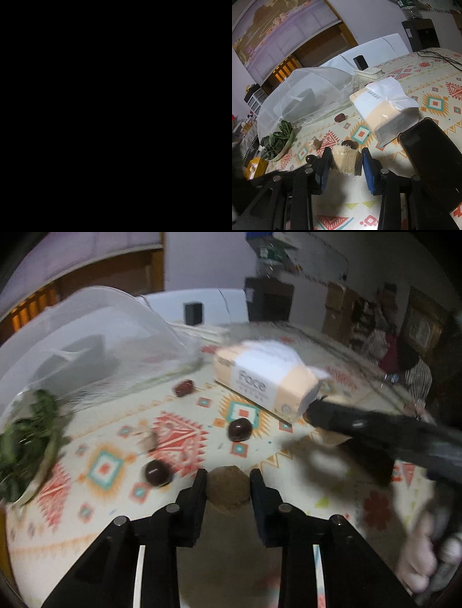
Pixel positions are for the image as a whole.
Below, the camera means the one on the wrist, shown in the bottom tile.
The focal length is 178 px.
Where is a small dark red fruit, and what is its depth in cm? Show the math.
Location: (183, 387)
Edge pixels: (174, 392), (194, 383)
Apparent size = sqrt((194 - 174)^2 + (392 - 383)^2) = 22 px
Physical size: about 3.1 cm
Depth = focal length * physical size / apparent size = 178 * 3.1 / 22 = 25.1 cm
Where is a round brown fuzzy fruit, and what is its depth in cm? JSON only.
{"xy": [228, 489], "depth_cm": 10.4}
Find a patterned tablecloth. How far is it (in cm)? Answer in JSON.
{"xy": [179, 434], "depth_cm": 20.1}
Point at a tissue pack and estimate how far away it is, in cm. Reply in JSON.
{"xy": [266, 379], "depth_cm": 20.0}
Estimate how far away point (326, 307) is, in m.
1.752
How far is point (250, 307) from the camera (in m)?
1.197
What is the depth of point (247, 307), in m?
0.756
